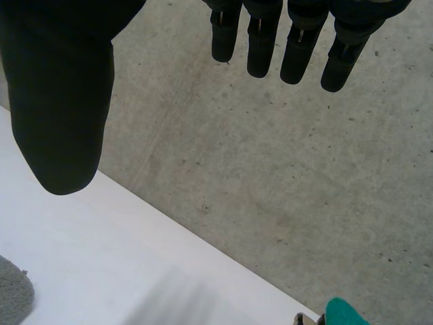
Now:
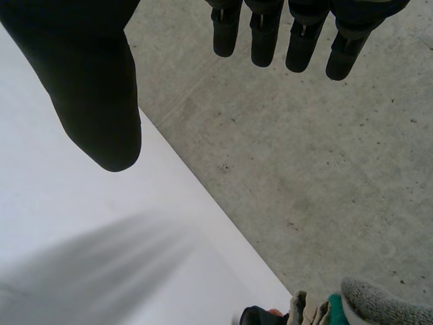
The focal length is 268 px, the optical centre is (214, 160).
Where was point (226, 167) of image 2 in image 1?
[205, 208]
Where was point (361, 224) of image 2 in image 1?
[339, 221]
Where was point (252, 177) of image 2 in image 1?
[232, 209]
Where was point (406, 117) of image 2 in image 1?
[345, 117]
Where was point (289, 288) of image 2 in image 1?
[298, 299]
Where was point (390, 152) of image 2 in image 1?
[341, 151]
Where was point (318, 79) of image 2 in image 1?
[260, 106]
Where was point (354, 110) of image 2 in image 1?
[300, 124]
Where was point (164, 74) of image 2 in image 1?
[121, 140]
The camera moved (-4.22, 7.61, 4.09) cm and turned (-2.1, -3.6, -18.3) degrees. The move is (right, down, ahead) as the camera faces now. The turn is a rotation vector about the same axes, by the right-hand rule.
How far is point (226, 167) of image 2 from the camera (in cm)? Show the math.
In image 1: (205, 208)
Lens distortion: small
Corrected for the turn = (205, 208) rotated by (2.1, 3.6, 18.3) degrees = (209, 195)
Parallax in y = 195 − 167 = 28 px
Pixels from centre = 195 − 160 = 35 px
Depth = (focal length × move down − pixels from centre × move ahead) / parallax = (268 × 7.61 − 35 × 4.09) / 28 = (2039.48 − 143.15) / 28 = 1896.33 / 28 = 67.7 cm
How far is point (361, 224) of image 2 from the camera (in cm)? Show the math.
In image 1: (339, 221)
Lens distortion: small
Corrected for the turn = (339, 221) rotated by (2.1, 3.6, 18.3) degrees = (334, 252)
Parallax in y = 252 − 224 = 28 px
Pixels from centre = 252 − 160 = 92 px
Depth = (focal length × move down − pixels from centre × move ahead) / parallax = (268 × 7.61 − 92 × 4.09) / 28 = (2039.48 − 376.28) / 28 = 1663.2 / 28 = 59.4 cm
